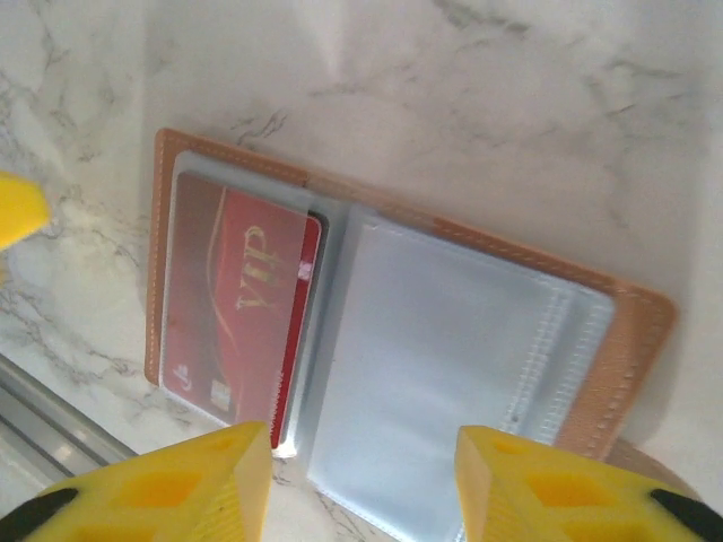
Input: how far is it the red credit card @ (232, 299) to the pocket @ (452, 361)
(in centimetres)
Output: Around 7.4 centimetres, point to point.
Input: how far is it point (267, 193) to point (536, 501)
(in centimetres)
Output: Around 10.2 centimetres, point to point.
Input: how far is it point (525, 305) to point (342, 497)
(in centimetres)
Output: Around 8.9 centimetres, point to point.
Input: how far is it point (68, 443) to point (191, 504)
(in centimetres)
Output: Around 25.1 centimetres, point to point.
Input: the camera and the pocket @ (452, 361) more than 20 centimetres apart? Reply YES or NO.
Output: NO
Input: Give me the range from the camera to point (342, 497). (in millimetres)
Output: Close to 144 millimetres.
